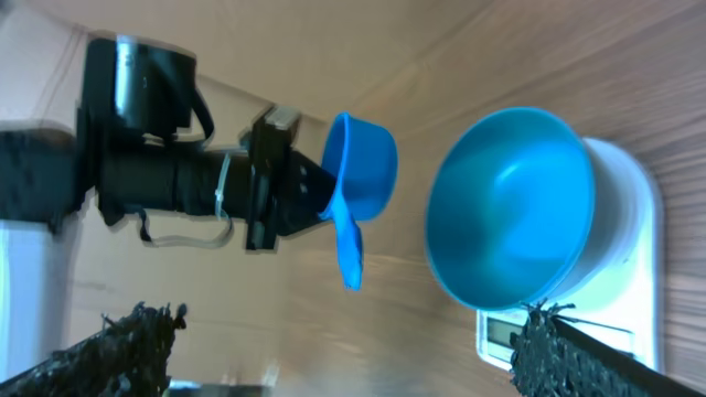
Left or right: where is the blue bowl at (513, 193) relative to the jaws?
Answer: Right.
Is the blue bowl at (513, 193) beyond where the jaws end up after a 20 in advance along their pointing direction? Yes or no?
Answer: No.
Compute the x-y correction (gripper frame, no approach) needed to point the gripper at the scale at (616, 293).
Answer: Right 7.8 in; down 4.1 in.
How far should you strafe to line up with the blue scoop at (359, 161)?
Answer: Right 0.2 in.
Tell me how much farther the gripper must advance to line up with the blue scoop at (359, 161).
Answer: Approx. 6.7 in.
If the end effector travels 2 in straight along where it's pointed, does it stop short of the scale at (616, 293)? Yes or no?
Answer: Yes.
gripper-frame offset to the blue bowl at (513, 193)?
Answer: Right 6.2 in; down 2.8 in; forward 9.8 in.
